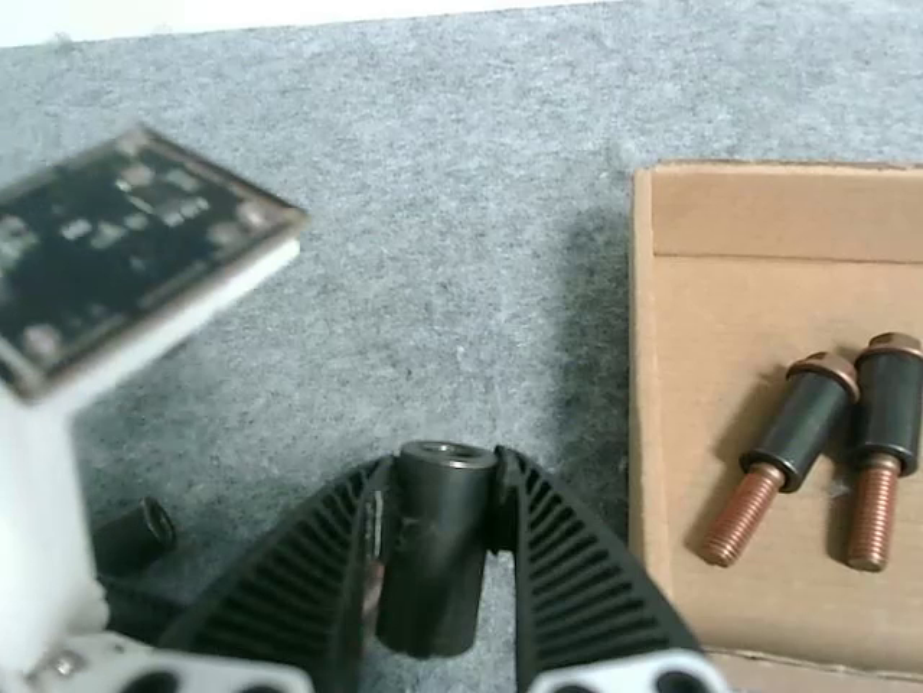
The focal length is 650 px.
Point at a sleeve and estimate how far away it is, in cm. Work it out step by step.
Location: (434, 565)
Endpoints: (423, 657), (448, 442)
Apparent size = sqrt((448 - 423)^2 + (657 - 442)^2) = 216 px
Physical size: about 3.9 cm
Distance from the camera = focal length * physical size / apparent size = 650 * 3.9 / 216 = 11.7 cm
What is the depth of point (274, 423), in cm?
21.4
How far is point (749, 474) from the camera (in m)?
0.18
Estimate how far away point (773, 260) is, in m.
0.24
